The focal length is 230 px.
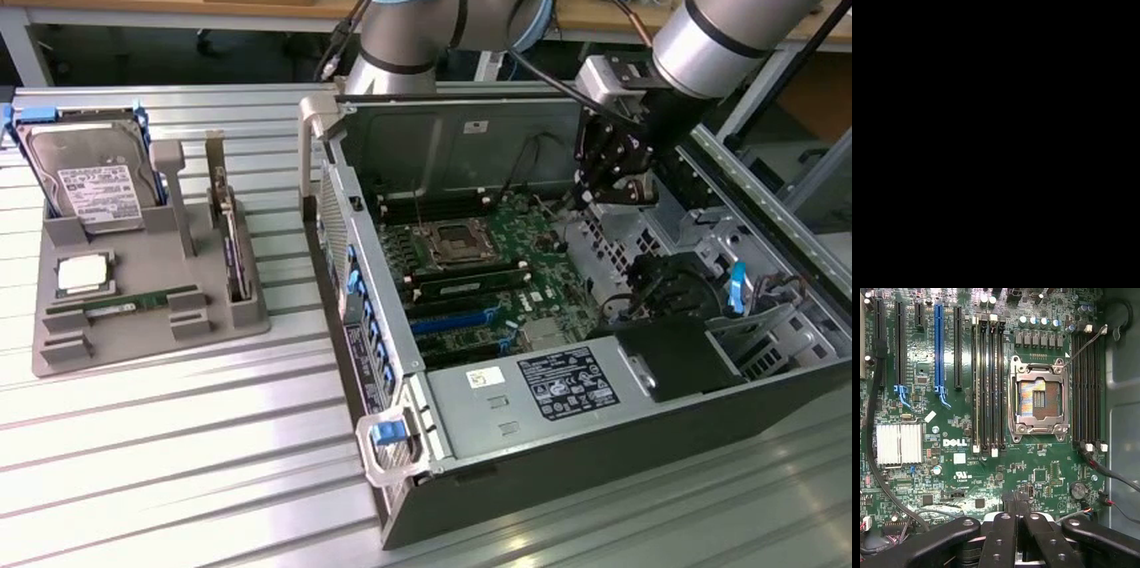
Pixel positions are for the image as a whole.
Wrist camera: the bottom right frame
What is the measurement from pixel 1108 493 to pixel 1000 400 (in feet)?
0.60

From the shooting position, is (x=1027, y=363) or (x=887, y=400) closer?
(x=887, y=400)

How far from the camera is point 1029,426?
0.28 m

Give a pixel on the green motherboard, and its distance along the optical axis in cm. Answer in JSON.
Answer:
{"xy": [963, 462], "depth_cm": 26.5}

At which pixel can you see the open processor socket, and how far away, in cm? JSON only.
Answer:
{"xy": [1038, 399], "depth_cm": 27.9}

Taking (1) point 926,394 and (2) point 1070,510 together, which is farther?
(2) point 1070,510

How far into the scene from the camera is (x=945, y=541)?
8.7 cm

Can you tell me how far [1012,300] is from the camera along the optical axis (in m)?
0.27

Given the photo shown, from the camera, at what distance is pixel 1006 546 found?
81 mm

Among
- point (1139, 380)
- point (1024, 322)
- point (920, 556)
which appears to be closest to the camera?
point (920, 556)

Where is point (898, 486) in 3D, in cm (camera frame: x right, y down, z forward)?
(-11.2, 6.4, 25.2)

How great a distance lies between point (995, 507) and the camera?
271mm

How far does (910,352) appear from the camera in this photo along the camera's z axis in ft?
0.84

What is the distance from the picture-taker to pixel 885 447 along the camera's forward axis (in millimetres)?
243

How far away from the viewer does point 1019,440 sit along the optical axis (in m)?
0.28

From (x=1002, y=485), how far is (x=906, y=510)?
108mm

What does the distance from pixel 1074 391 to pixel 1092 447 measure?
75mm

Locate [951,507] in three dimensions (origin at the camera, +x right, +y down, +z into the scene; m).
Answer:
(-0.056, 0.091, 0.262)

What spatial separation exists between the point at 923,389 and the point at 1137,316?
0.821 feet
